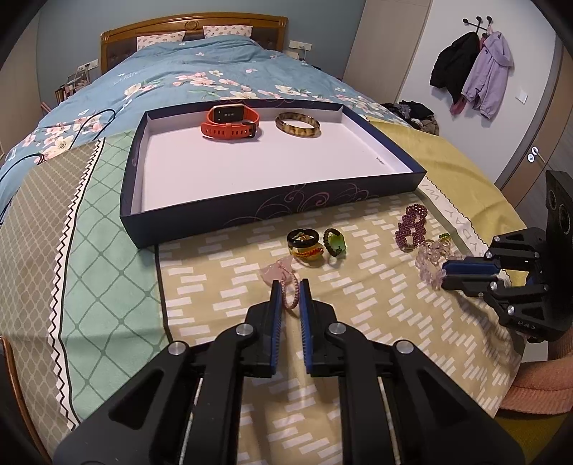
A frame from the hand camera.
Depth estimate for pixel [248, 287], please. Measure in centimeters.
That's 12.9 centimeters.
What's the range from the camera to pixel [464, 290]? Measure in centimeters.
Roughly 13.7 centimeters.
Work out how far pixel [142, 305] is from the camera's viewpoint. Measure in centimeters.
10.4 centimeters.
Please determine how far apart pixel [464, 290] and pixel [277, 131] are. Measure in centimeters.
My estimate is 27.0 centimeters.
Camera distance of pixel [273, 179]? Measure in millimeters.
It's 197 millimeters away.
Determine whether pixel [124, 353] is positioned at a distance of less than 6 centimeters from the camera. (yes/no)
no
